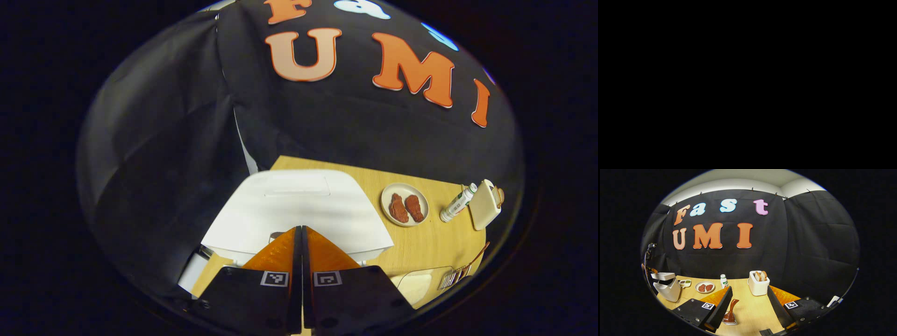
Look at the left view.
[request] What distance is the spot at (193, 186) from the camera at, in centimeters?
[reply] 59 centimeters
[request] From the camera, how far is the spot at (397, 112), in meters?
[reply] 0.44 meters
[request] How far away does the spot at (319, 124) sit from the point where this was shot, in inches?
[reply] 25 inches
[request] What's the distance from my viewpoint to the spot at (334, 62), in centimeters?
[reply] 40 centimeters
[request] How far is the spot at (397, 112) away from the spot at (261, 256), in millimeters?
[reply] 625 millimeters
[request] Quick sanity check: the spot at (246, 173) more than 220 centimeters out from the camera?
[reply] no
